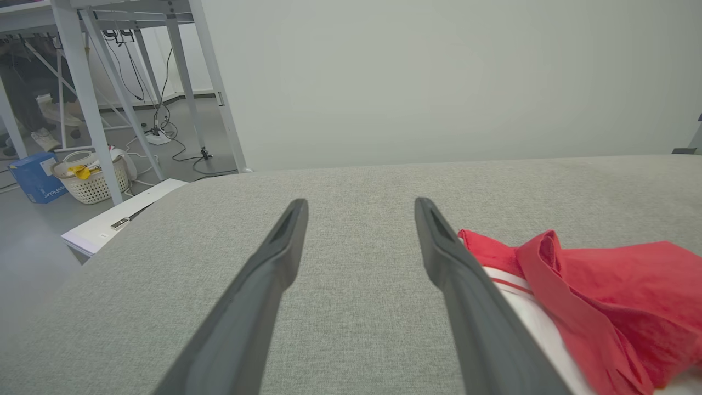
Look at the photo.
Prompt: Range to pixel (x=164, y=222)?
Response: 0.35 meters

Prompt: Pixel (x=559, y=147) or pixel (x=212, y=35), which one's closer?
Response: pixel (x=212, y=35)

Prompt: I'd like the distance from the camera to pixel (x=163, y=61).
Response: 2.39 meters

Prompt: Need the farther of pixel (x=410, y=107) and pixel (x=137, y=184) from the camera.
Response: pixel (x=137, y=184)

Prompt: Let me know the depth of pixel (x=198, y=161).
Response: 1.41 meters

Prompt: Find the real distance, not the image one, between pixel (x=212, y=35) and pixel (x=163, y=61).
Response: 2.47 meters

